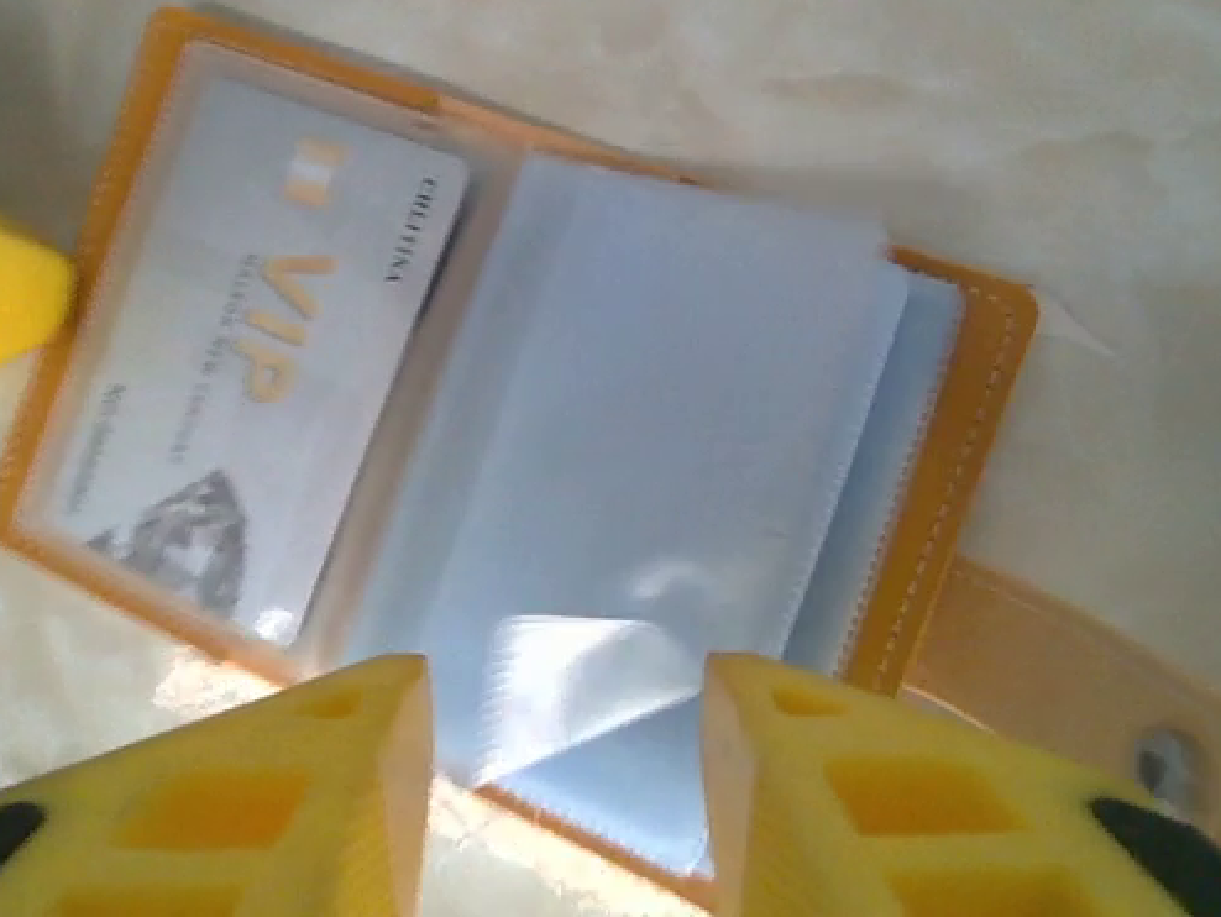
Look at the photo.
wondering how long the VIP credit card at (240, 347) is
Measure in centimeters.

8.6 cm

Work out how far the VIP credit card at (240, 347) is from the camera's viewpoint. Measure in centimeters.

16.5 cm

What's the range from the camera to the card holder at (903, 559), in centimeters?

14.2 cm

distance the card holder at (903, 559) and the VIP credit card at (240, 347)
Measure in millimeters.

111 mm

